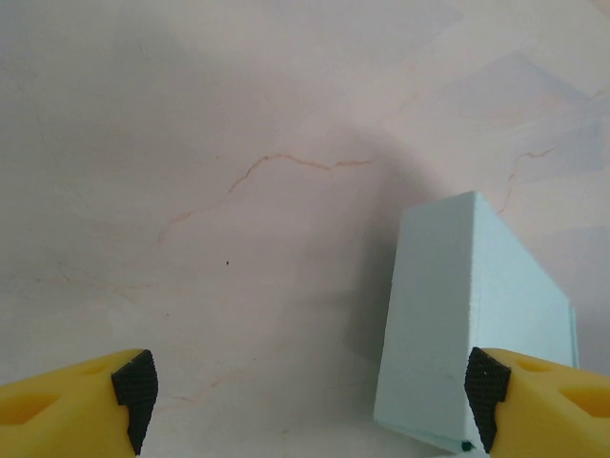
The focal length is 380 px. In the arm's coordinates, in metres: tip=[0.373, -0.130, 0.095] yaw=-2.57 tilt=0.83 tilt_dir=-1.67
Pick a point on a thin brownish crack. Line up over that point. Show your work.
Thin brownish crack: at (528, 155)
Spot straight below the gripper: (207, 338)
Gap right in the image ≈ 0.275 m
Gap up in the image ≈ 0.132 m
Image right, in the arm's axes = (cos(yaw), sin(yaw)) = (cos(-2.57), sin(-2.57)) = (-0.841, -0.541)
Image up, in the arm's axes = (-sin(yaw), cos(yaw)) = (0.541, -0.841)
Move = gap right × image right + gap up × image up = 0.275 × (-0.841, -0.541) + 0.132 × (0.541, -0.841) = (-0.160, -0.260) m
Target = tip + move = (0.373, -0.130) + (-0.160, -0.260) = (0.213, -0.390) m
Distance to move = √((-0.160)² + (-0.260)²) = 0.305 m
Lined up to begin with (within 0.02 m)? 0.305 ≥ 0.02, so no
